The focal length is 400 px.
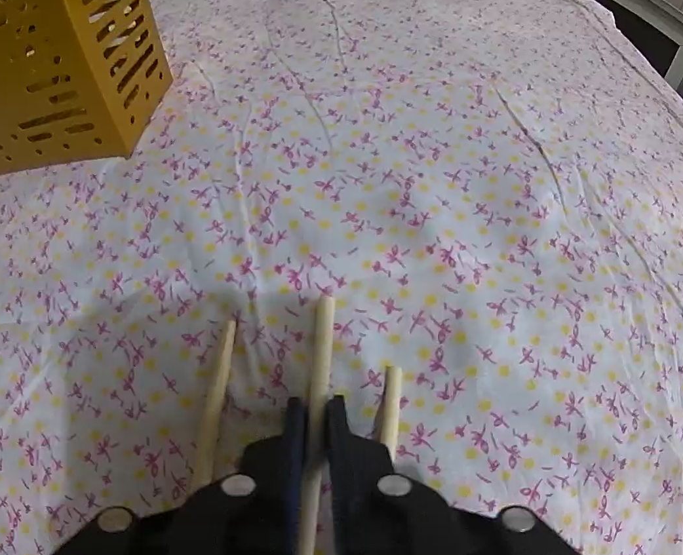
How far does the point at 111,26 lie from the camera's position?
0.146 m

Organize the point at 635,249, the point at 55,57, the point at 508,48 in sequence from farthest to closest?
the point at 508,48, the point at 635,249, the point at 55,57

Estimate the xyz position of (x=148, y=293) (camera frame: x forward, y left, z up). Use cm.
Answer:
(14.4, 7.5, -0.5)

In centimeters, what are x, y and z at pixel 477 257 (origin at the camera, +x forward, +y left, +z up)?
(15.1, -5.3, 0.8)

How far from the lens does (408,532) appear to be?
0.060m

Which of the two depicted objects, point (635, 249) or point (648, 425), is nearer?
point (648, 425)

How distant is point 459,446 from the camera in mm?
118

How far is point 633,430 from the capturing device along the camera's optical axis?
0.383ft

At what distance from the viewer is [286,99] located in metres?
0.199

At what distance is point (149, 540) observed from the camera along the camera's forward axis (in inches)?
2.25

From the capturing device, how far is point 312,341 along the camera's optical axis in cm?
13.4

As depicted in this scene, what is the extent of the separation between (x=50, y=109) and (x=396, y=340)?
0.197 meters

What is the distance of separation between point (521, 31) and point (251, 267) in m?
0.283

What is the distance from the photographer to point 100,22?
0.135m

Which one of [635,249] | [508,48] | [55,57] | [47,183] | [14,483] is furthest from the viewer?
[508,48]

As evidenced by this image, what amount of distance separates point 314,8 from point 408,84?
0.126 metres

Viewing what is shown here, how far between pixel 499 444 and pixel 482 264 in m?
0.067

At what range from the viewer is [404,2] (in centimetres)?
26.6

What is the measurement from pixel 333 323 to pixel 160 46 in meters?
0.197

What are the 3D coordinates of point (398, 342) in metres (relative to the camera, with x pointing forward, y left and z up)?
(0.135, -0.019, -0.022)

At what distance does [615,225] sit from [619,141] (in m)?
0.076

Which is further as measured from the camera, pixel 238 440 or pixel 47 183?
pixel 47 183

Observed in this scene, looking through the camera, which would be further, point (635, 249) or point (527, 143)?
point (527, 143)
